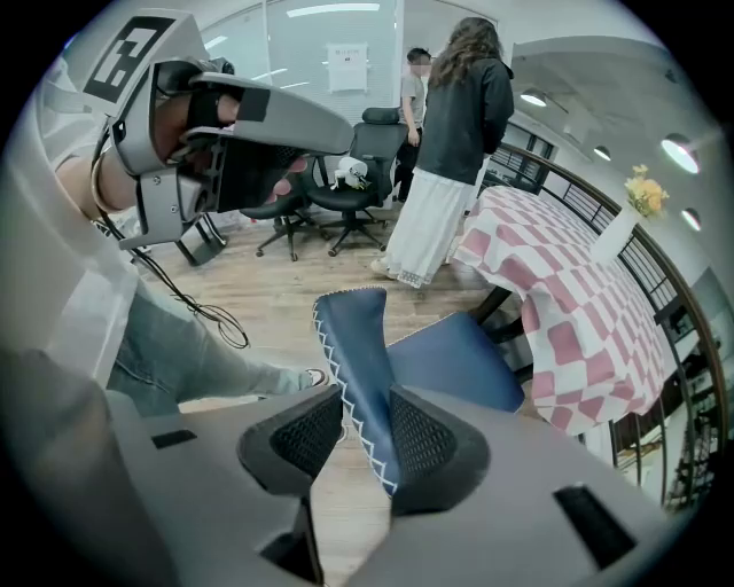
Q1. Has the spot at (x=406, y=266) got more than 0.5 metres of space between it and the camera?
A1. yes

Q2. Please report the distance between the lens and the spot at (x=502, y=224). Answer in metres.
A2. It's 0.352 metres away.

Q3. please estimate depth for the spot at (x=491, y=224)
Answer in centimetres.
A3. Roughly 37.6 centimetres.

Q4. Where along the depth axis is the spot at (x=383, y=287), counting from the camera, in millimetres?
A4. I'd estimate 1234 millimetres.

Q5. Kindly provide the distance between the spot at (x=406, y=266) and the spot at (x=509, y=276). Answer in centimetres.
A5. Best guess: 72.3 centimetres.

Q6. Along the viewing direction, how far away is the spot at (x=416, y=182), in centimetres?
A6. 76.6 centimetres from the camera.

